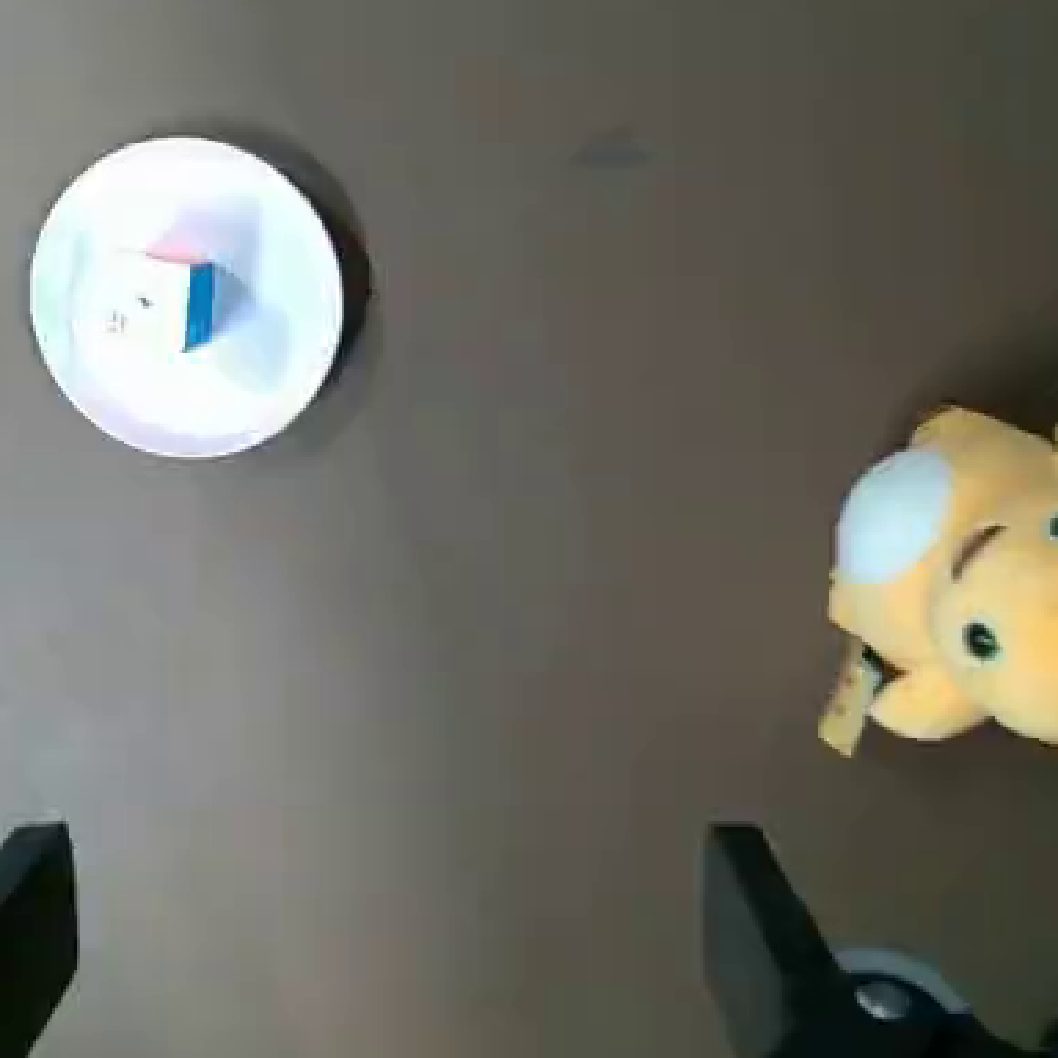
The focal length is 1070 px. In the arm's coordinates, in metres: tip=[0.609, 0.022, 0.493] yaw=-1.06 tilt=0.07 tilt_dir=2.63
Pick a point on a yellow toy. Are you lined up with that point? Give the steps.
Yellow toy: pixel (1034, 588)
Spot straight below the gripper: (494, 424)
Offset right in the image ≈ 0.224 m
Offset up in the image ≈ -0.043 m
Image right, in the arm's axes = (cos(yaw), sin(yaw)) = (cos(-1.06), sin(-1.06)) = (0.489, -0.872)
Image up, in the arm's axes = (-sin(yaw), cos(yaw)) = (0.872, 0.489)
Move = offset right * image right + offset up * image up = 0.224 * (0.489, -0.872) + (-0.043) * (0.872, 0.489) = (0.072, -0.216) m
Target = tip + move = (0.609, 0.022) + (0.072, -0.216) = (0.681, -0.194) m
Length of the move = sqrt(0.072^2 + (-0.216)^2) = 0.228 m
Lined up (within 0.02 m)? 0.228 >= 0.02, so no
